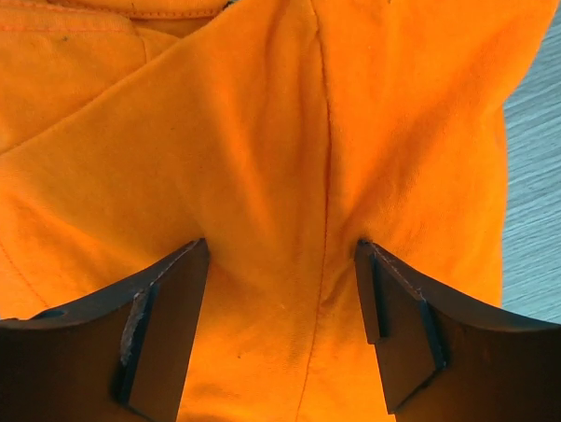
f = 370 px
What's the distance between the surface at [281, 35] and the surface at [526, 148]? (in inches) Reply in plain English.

Straight-line distance, the surface at [281, 35] to the surface at [526, 148]: 4.4 inches.

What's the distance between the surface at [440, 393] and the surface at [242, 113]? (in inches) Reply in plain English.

Straight-line distance, the surface at [440, 393] to the surface at [242, 113]: 4.2 inches.

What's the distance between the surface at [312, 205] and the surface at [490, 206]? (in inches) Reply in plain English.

Straight-line distance, the surface at [312, 205] to the surface at [490, 206]: 3.0 inches.

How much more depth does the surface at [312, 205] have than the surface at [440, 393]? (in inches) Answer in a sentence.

The depth of the surface at [312, 205] exceeds that of the surface at [440, 393] by 2.8 inches.

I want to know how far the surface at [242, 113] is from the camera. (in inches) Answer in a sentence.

From where the picture was taken, the surface at [242, 113] is about 5.3 inches away.

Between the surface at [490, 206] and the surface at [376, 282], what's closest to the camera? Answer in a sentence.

When the surface at [490, 206] and the surface at [376, 282] are compared by distance to the camera, the closer is the surface at [376, 282].

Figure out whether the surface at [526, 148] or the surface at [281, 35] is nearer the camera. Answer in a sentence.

Measured from the camera, the closer of the surface at [281, 35] and the surface at [526, 148] is the surface at [281, 35].

